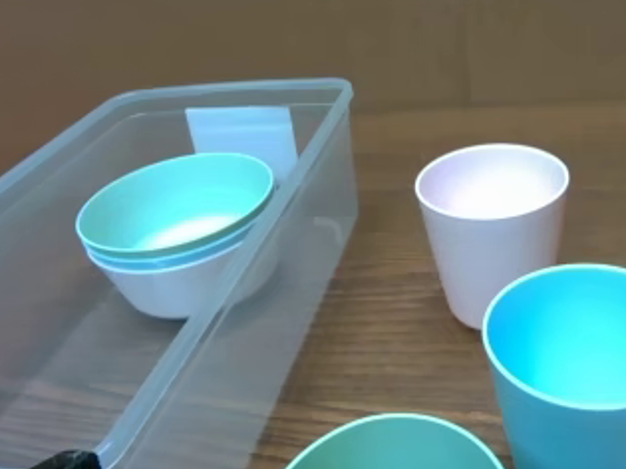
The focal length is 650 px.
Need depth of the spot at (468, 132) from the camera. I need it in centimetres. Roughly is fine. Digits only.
56

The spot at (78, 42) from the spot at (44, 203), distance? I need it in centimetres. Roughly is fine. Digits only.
35

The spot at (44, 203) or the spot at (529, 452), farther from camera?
spot at (44, 203)

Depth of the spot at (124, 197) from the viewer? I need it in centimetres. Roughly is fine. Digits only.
45

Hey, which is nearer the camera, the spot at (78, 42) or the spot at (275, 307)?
spot at (275, 307)

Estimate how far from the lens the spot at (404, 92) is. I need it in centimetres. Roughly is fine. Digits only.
62

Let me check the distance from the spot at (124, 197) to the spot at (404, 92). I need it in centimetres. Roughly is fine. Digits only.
30

